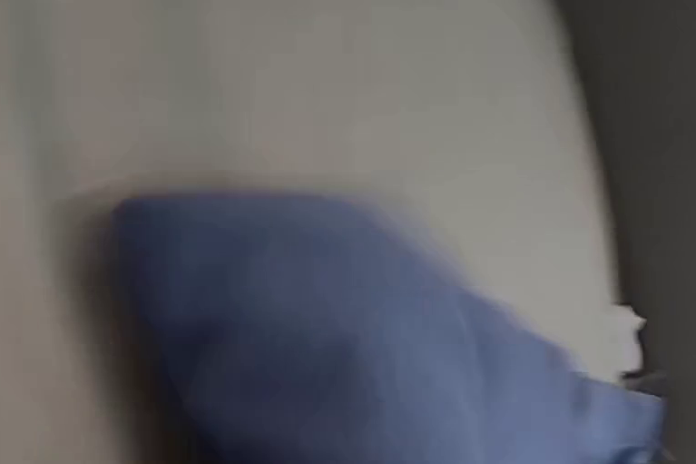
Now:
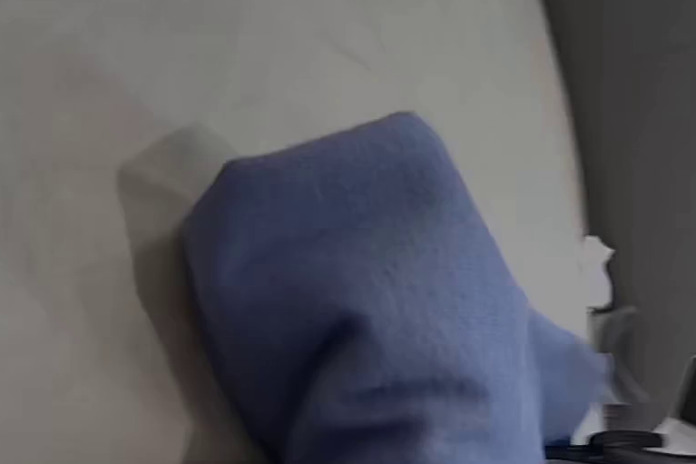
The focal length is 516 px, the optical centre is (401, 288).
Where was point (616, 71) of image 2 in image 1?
[646, 152]
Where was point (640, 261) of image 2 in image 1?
[670, 332]
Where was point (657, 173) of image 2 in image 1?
[682, 249]
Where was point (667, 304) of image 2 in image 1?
[690, 371]
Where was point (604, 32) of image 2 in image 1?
[635, 114]
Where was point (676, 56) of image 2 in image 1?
out of view
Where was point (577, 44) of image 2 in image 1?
[610, 126]
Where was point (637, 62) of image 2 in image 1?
[665, 143]
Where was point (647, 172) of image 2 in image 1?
[673, 248]
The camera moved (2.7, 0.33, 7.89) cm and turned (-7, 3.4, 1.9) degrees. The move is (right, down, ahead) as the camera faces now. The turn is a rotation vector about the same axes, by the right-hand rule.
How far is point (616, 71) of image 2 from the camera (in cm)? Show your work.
Match in image 1: (646, 152)
Lens distortion: too large to triangulate
Depth ≈ 95.9 cm
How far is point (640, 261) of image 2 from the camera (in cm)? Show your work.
Match in image 1: (670, 332)
Lens distortion: too large to triangulate
Depth ≈ 91.3 cm
